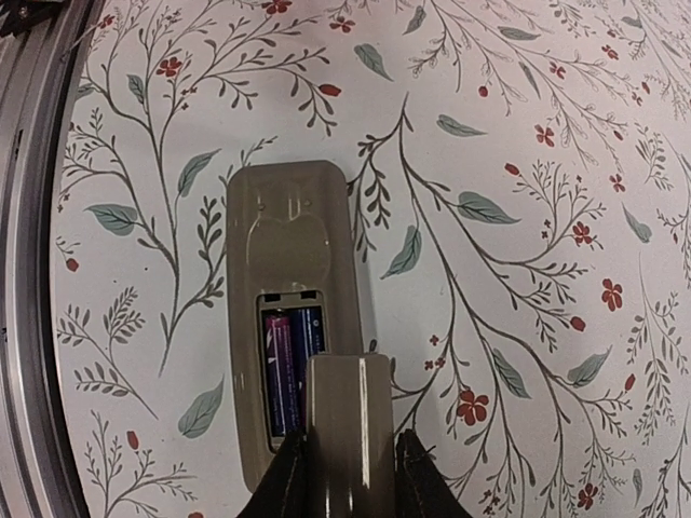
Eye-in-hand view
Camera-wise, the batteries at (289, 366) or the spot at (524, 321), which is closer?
batteries at (289, 366)
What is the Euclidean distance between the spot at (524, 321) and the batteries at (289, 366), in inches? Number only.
4.1
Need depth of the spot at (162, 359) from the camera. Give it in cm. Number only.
13.8
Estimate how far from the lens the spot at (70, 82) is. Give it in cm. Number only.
17.7
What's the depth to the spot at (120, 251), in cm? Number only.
14.8
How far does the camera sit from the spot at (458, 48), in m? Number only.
0.189
